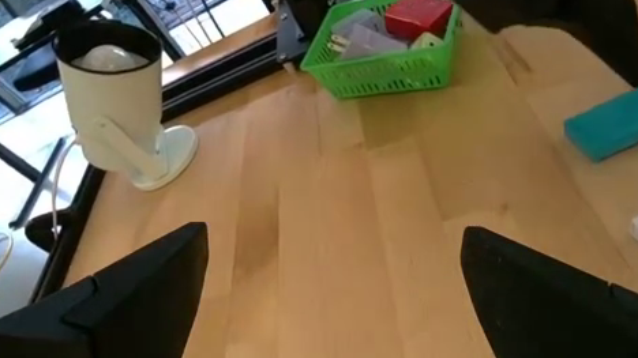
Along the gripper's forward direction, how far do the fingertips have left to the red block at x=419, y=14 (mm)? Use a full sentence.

The gripper's remaining advance to be level with the red block at x=419, y=14 is 349 millimetres.

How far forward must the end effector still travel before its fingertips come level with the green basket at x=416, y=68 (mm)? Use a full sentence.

In the gripper's forward direction, the gap from the tips to the green basket at x=416, y=68 measures 320 millimetres.

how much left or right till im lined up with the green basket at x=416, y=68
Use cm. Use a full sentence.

Lining my fingers up with the green basket at x=416, y=68 takes a sideways move of 10.4 centimetres right.

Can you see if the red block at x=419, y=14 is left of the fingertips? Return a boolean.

false

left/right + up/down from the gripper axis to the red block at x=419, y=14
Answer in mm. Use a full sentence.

The alignment correction needed for the red block at x=419, y=14 in the tool frame is 110 millimetres right and 49 millimetres up.

